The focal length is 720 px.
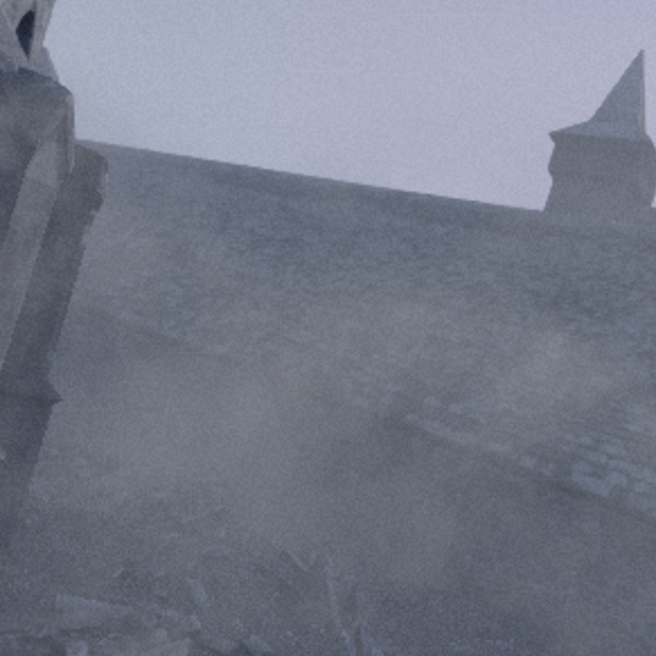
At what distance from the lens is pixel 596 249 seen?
18.3 metres

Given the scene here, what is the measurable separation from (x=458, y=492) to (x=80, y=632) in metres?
7.59

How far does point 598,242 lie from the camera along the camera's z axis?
1852cm

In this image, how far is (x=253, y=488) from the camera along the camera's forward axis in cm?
1586

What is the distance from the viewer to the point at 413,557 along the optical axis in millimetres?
13450

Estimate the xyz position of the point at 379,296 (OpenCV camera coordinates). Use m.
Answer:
(1.32, -0.76, 17.94)

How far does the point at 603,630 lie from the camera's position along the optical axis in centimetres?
1139

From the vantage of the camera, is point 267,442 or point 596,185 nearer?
point 267,442

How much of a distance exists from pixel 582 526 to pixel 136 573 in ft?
23.5

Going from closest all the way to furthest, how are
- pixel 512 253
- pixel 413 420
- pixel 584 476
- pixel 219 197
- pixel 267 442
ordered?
pixel 584 476
pixel 413 420
pixel 267 442
pixel 512 253
pixel 219 197

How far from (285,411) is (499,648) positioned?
6832mm

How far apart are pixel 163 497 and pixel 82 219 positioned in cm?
606

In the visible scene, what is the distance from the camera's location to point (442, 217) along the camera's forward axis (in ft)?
70.0

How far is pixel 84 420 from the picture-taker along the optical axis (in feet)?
63.6

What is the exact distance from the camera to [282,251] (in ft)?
69.1

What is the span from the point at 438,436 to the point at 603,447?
2.92 m

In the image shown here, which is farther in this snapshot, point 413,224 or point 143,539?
point 413,224

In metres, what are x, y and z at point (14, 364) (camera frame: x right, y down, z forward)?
(-3.83, 0.46, 8.99)

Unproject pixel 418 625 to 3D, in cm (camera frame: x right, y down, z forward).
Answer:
(138, 450, 1073)

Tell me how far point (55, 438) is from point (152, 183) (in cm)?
1398

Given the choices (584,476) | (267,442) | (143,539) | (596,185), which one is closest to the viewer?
(143,539)

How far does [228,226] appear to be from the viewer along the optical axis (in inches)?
907

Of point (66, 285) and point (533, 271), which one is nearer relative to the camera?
point (66, 285)
